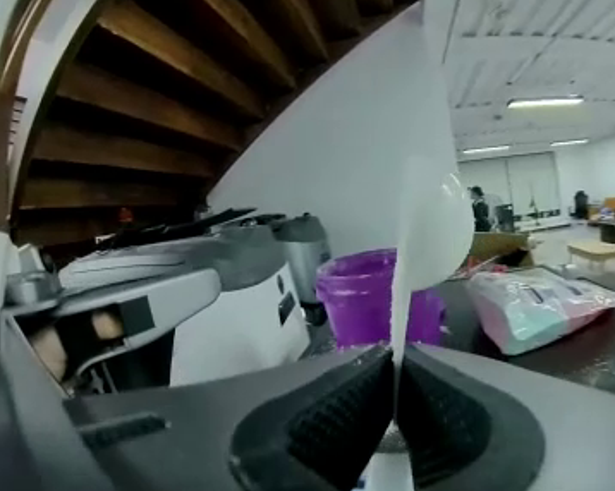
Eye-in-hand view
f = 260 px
Of the bucket @ [361, 297] and point [361, 72], which is a longer way from the camera?
=> Point [361, 72]
Work out how far point [397, 83] is from the camera's viewpoint.
=> 142 cm
I want to know how far point [320, 160] is from the camera.
=> 165 cm
Please tell me the depth of point [461, 287] as seen from the camera.
=> 57 cm
Point [361, 72] is how far from the bucket @ [361, 297]?
=> 168 cm
How far away from the viewer does point [416, 36] sit?
=> 131 cm
Which of the two, point [363, 328] or point [248, 124], is further from the camera?
=> Point [248, 124]
